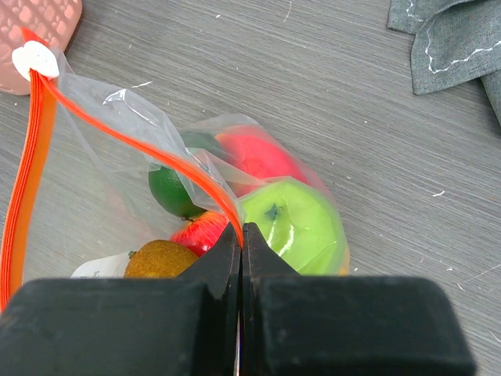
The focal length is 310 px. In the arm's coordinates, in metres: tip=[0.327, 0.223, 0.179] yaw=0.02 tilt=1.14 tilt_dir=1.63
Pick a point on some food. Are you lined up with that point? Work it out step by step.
Food: pixel (162, 258)
Spot straight below the gripper: (258, 251)
Offset right in the image ~ -0.056 m
Offset up in the image ~ -0.012 m
Image right, in the arm's axes = (cos(yaw), sin(yaw)) = (cos(0.02), sin(0.02)) = (1.000, 0.020)
Image up, in the arm's axes = (-sin(yaw), cos(yaw)) = (-0.020, 1.000)
Move = offset right * image right + offset up * image up = -0.056 * (1.000, 0.020) + (-0.012) * (-0.020, 1.000) = (-0.056, -0.013) m
Target = tip + move = (0.327, 0.223) + (-0.056, -0.013) = (0.271, 0.210) m
Distance to move = sqrt((-0.056)**2 + (-0.013)**2) = 0.057 m
Lined up (within 0.02 m)? 0.057 >= 0.02, so no
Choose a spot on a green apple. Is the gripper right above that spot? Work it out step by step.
Green apple: pixel (300, 225)
Spot straight below the gripper: (258, 251)
Offset right in the image ~ 0.034 m
Offset up in the image ~ 0.013 m
Image right, in the arm's axes = (cos(yaw), sin(yaw)) = (cos(0.02), sin(0.02)) = (1.000, 0.020)
Image up, in the arm's axes = (-sin(yaw), cos(yaw)) = (-0.020, 1.000)
Move = offset right * image right + offset up * image up = 0.034 * (1.000, 0.020) + 0.013 * (-0.020, 1.000) = (0.034, 0.014) m
Target = tip + move = (0.327, 0.223) + (0.034, 0.014) = (0.361, 0.237) m
Distance to move = sqrt(0.034**2 + 0.014**2) = 0.037 m
Lined up (within 0.02 m)? 0.037 >= 0.02, so no
